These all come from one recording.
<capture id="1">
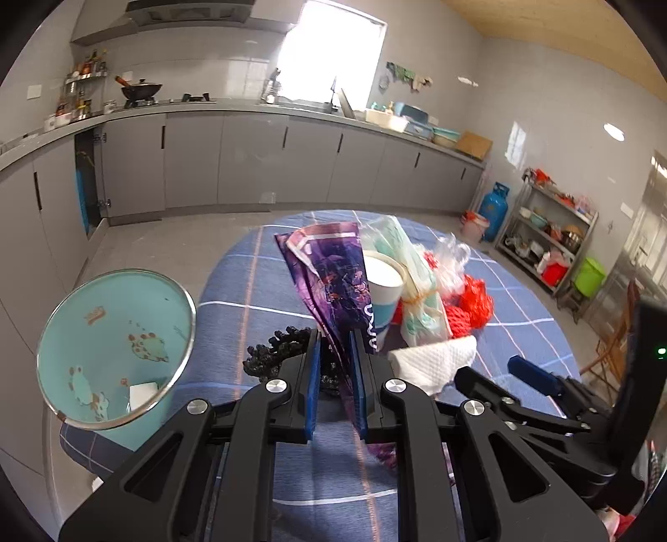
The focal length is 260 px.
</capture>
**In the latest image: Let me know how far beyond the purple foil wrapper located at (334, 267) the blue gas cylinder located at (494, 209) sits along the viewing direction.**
~2.22 m

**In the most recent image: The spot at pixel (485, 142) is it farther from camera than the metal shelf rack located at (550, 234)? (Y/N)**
Y

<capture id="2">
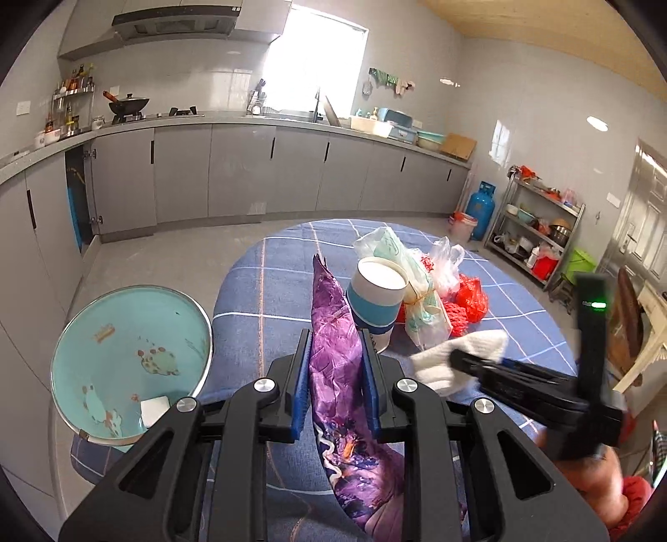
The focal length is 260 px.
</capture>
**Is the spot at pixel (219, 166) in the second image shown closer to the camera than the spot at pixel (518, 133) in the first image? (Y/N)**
Y

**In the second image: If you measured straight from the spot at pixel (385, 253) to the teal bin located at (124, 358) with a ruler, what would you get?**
~0.41 m

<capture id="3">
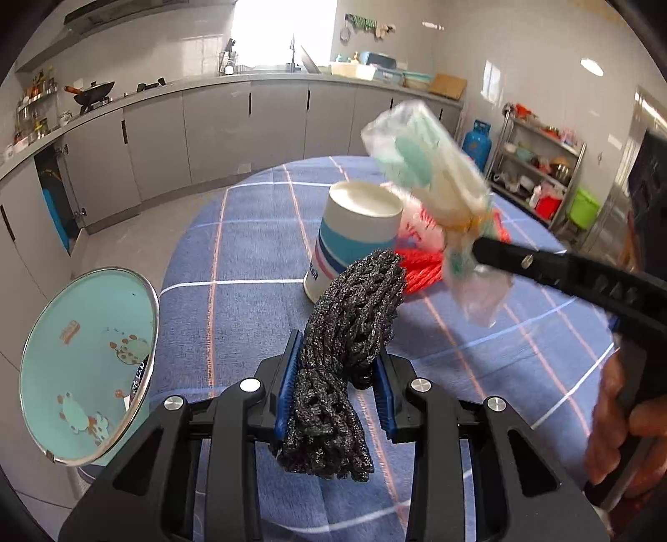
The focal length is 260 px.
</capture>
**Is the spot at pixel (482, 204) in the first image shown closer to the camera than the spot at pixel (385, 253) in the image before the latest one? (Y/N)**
N

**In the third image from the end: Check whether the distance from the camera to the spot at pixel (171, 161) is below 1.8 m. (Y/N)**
Y

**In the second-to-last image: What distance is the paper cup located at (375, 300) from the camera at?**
~0.23 m

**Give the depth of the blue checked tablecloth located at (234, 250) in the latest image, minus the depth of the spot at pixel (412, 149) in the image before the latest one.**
-1.95 m

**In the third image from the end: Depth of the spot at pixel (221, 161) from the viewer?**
~1.46 m

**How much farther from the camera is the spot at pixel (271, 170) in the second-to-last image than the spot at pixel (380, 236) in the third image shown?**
1.52 m

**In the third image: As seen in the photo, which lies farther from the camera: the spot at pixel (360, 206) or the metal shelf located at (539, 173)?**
the metal shelf located at (539, 173)

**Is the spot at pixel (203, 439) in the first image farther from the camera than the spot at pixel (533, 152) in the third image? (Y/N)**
N

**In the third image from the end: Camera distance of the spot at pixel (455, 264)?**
~0.27 m

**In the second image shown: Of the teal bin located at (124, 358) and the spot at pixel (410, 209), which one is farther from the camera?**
the spot at pixel (410, 209)

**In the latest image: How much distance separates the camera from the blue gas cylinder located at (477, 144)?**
~2.13 m

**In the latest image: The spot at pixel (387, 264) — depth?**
~0.12 m

